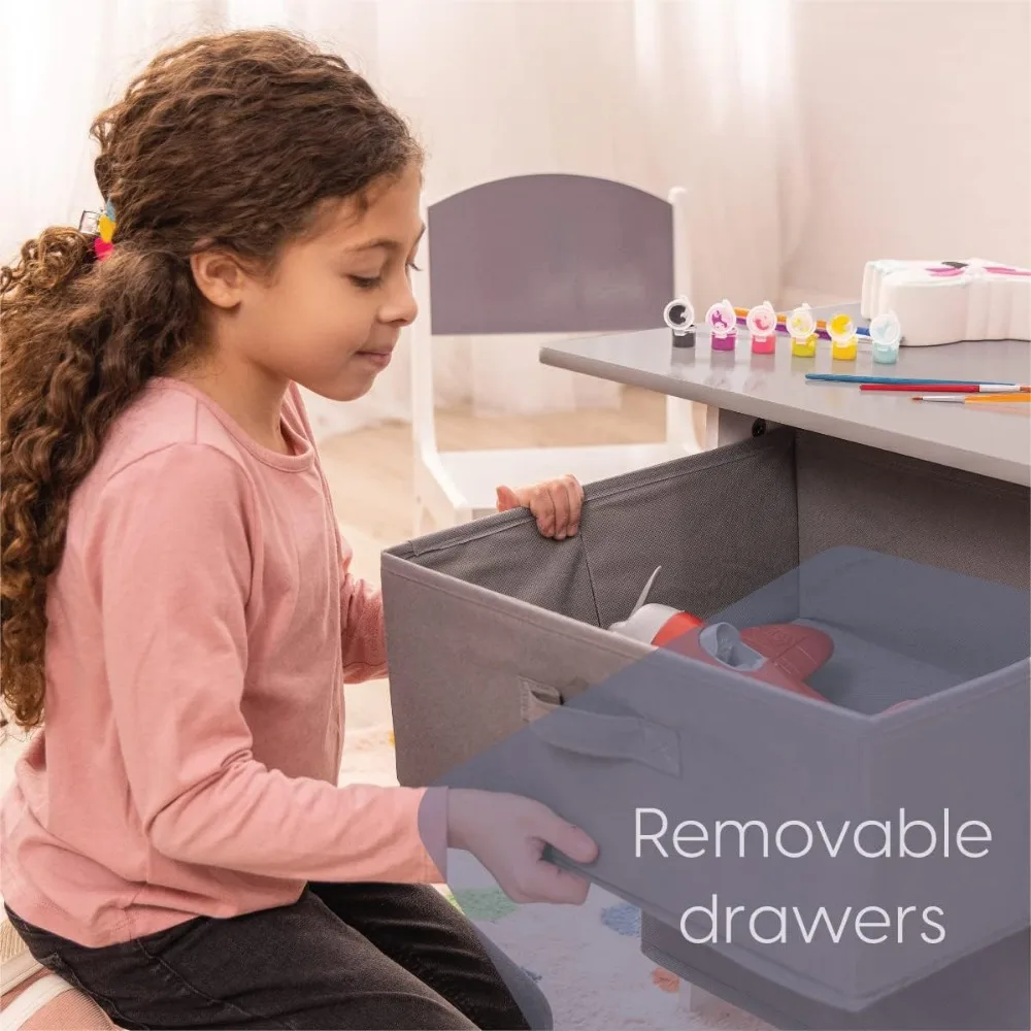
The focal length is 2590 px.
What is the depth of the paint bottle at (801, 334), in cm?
219.8
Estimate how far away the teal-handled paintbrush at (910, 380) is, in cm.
208.0
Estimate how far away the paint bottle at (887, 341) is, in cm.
216.5
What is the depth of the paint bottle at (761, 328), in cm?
221.4
